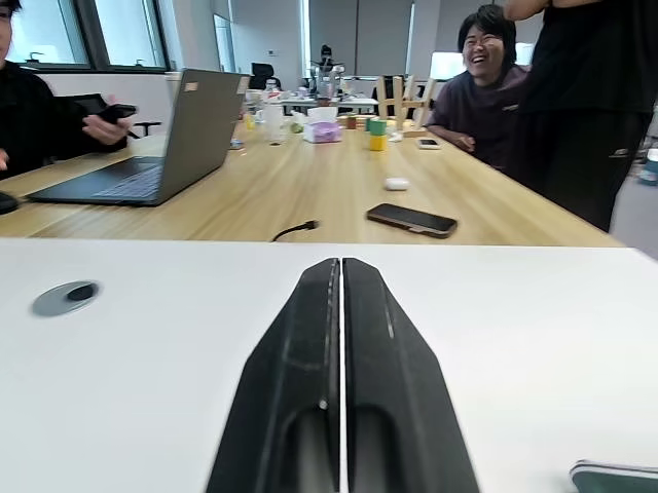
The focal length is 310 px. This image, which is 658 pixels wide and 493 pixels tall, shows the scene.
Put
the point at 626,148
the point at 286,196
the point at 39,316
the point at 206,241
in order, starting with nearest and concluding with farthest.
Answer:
the point at 39,316, the point at 206,241, the point at 286,196, the point at 626,148

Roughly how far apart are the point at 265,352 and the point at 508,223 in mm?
552

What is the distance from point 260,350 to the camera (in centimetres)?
6.5

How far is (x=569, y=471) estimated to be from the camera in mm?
178

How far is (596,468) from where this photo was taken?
15.1 cm

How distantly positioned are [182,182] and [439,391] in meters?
0.662

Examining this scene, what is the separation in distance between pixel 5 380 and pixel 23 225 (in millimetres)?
356

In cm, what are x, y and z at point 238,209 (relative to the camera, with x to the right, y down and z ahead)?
(-16.6, -9.2, 55.0)

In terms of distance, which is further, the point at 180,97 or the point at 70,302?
the point at 180,97

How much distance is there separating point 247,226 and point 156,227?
0.442 feet

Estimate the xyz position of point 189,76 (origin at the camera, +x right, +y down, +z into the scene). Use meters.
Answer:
(-0.226, -0.293, 0.496)

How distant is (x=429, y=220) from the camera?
0.507 meters

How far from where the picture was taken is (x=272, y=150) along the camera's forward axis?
1.034 m

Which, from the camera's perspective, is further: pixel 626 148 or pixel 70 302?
pixel 626 148

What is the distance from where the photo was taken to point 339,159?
0.955 metres

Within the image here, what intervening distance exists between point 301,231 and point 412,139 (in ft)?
3.407

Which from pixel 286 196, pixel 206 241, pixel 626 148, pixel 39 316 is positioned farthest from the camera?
pixel 626 148

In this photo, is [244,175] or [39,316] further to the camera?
[244,175]

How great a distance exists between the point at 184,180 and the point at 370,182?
1.310 ft

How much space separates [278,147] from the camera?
3.583ft

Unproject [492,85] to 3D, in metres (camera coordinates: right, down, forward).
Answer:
(0.599, -0.656, 1.168)

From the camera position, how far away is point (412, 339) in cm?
6.5

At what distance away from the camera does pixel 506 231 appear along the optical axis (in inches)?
19.34
